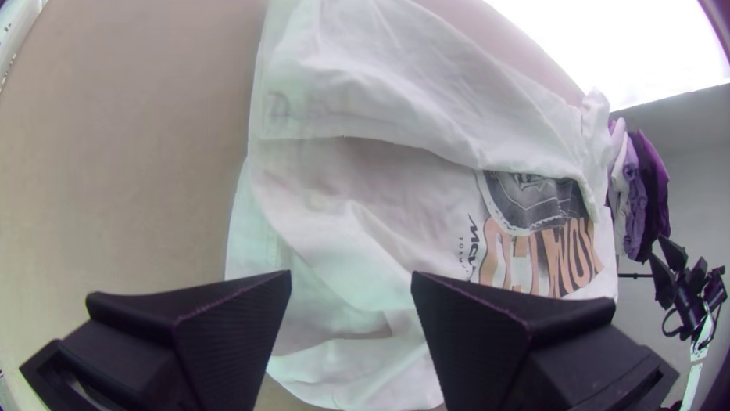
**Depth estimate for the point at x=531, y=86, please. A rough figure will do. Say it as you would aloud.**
twenty-eight centimetres

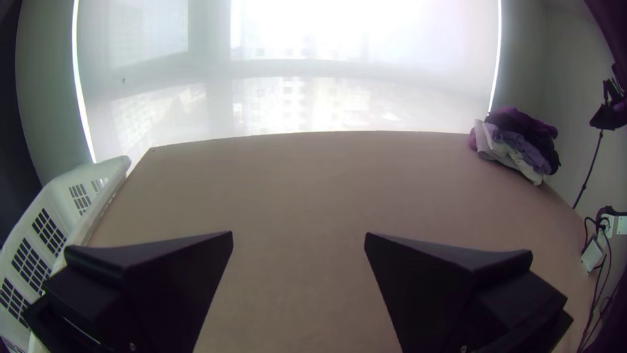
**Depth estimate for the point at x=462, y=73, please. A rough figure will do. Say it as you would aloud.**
seventy-three centimetres

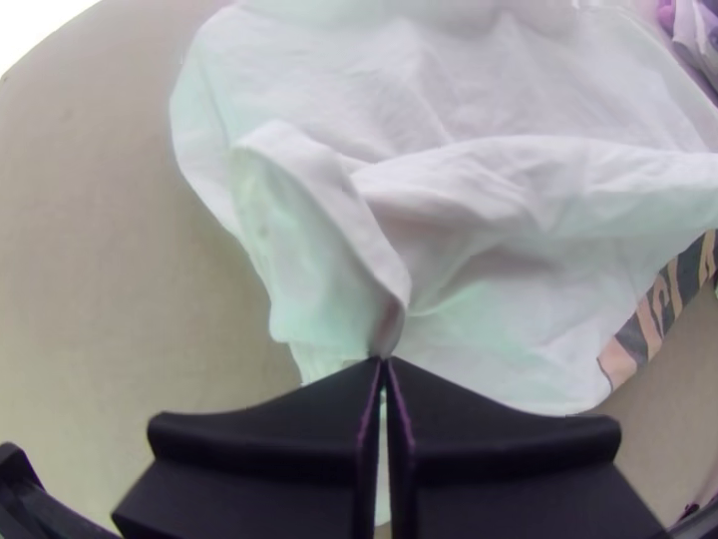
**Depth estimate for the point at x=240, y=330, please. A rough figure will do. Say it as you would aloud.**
seventeen centimetres

